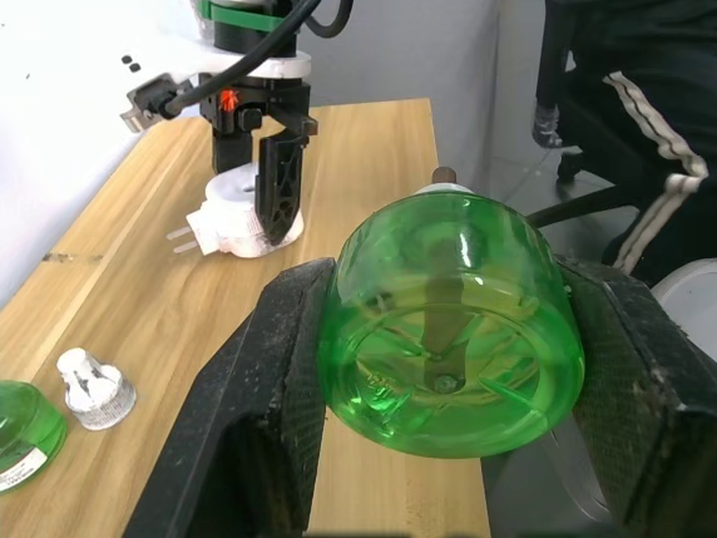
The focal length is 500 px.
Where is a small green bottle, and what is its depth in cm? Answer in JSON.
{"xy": [31, 424], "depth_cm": 22.6}
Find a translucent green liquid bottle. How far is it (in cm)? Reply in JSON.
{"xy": [449, 359], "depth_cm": 7.9}
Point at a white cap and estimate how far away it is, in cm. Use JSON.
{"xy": [102, 396], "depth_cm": 23.7}
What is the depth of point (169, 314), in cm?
30.0
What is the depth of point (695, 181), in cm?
78.8
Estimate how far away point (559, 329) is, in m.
0.073
